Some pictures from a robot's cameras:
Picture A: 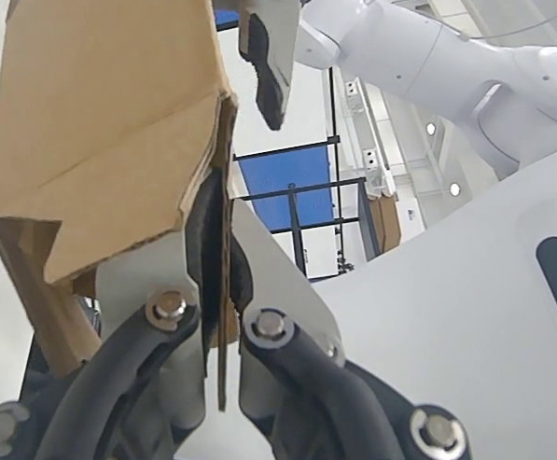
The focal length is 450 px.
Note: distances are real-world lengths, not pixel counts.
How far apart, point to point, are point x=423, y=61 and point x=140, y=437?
~19.1 inches
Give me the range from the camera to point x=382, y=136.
~226.8 inches
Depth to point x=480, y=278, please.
~14.7 inches
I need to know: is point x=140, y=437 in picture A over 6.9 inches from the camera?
no
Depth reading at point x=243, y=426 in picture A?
~17.1 inches
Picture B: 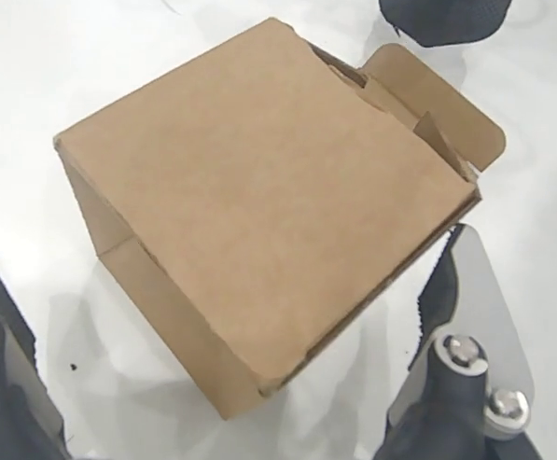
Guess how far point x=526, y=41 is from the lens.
~11.6 inches
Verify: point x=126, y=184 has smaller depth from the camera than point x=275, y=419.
yes
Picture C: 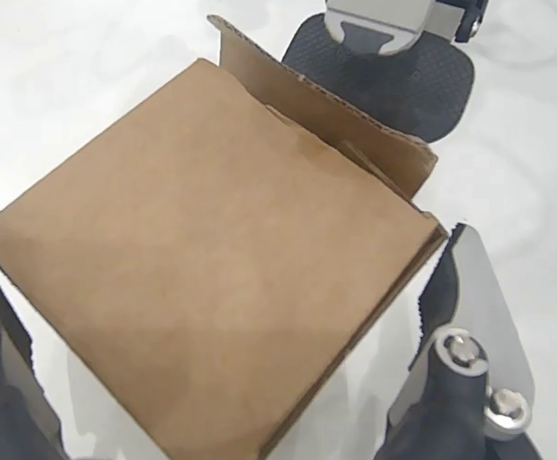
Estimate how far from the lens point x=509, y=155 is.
~8.9 inches
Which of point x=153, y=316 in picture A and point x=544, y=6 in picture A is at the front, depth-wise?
point x=153, y=316 in picture A
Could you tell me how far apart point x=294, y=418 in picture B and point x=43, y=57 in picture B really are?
~8.3 inches
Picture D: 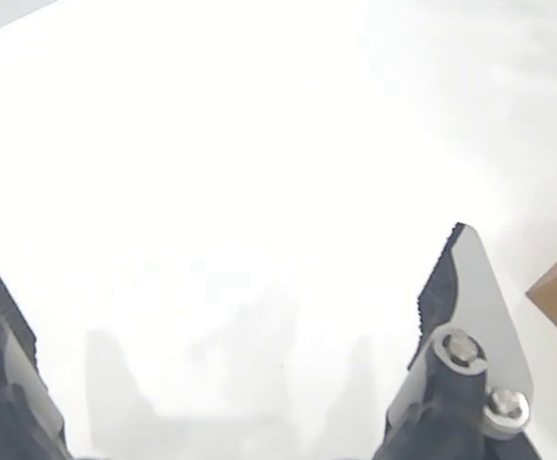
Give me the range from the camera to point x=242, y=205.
~9.6 inches
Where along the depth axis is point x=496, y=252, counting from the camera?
~10.0 inches
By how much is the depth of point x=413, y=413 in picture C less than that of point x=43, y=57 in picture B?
5.3 inches
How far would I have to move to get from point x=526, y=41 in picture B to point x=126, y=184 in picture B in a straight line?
~11.7 inches
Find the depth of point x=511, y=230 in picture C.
~8.3 inches
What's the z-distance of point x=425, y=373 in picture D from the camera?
~3.5 inches
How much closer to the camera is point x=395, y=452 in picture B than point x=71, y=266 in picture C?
0.9 inches
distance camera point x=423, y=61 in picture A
~18.8 inches
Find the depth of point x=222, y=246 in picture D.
~9.1 inches
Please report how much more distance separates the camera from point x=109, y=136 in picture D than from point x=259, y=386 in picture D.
~1.8 inches
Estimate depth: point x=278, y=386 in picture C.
~3.8 inches
